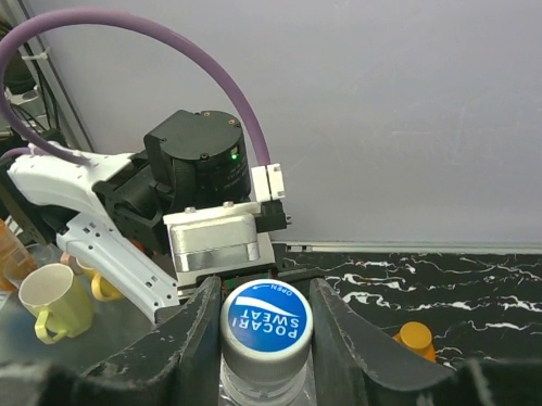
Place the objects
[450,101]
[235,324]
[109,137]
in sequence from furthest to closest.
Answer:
[109,137], [450,101], [235,324]

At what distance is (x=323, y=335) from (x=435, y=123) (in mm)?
641

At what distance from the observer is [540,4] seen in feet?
1.768

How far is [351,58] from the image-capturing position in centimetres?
61.2

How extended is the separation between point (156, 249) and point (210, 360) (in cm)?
29.5

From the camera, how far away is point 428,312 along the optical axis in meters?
0.674

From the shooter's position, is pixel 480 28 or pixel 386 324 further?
pixel 386 324

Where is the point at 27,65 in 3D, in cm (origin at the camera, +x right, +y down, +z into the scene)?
(-36.5, -20.6, 64.9)

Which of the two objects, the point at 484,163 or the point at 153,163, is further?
the point at 484,163

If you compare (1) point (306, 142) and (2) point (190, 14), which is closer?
(2) point (190, 14)

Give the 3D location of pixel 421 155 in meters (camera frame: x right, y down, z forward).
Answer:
(0.249, -0.077, 0.705)

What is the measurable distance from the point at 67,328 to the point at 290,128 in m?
0.480

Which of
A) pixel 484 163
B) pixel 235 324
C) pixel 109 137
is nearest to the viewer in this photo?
pixel 235 324

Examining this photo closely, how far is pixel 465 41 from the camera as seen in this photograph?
57.9cm

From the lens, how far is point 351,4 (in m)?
0.568

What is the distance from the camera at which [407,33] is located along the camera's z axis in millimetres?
581

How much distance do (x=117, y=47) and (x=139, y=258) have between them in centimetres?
32.3

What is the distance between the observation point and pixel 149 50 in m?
0.639

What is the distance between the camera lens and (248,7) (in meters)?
0.584

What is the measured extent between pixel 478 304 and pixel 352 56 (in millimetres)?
436

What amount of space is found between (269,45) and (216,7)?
87 mm

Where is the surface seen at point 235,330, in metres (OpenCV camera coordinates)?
(-0.008, 0.029, 0.094)

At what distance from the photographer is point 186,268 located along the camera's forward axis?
204 millimetres
